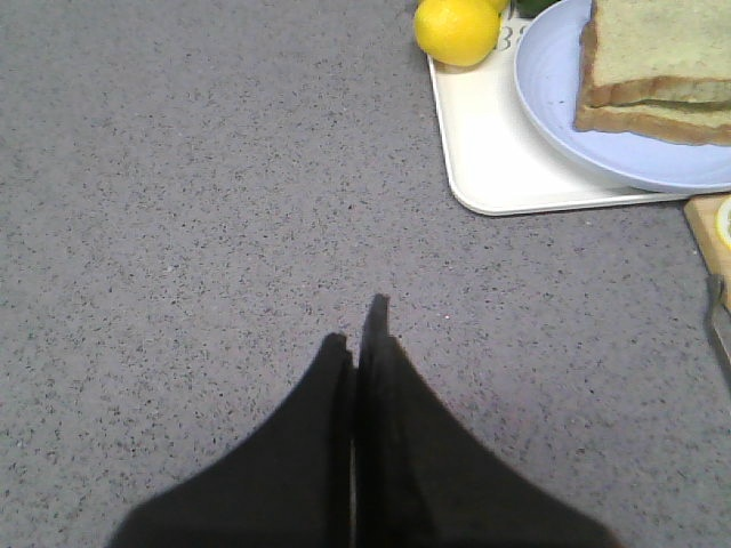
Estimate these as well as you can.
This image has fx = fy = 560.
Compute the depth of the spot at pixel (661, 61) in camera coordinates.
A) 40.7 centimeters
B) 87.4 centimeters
A) 40.7 centimeters
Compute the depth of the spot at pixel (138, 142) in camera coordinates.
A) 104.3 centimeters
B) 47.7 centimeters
B) 47.7 centimeters
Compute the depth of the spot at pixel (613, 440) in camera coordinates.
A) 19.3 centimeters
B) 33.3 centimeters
B) 33.3 centimeters
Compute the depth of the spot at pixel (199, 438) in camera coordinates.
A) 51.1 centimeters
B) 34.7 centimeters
B) 34.7 centimeters
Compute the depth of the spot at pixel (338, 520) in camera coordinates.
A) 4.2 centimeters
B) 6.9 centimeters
B) 6.9 centimeters
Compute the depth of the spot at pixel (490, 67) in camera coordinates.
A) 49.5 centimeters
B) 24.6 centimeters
A) 49.5 centimeters
